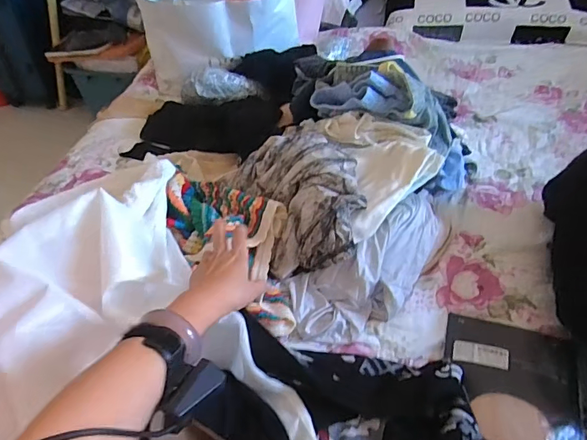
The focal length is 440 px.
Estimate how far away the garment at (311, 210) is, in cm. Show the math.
Edge pixels: (271, 137), (333, 263)
Physical size ≈ 23.3 cm
Size in pixels = sqrt((333 - 271)^2 + (263 - 137)^2) = 140 px
Distance = focal length * physical size / size in pixels = 440 * 23.3 / 140 = 73.2 cm
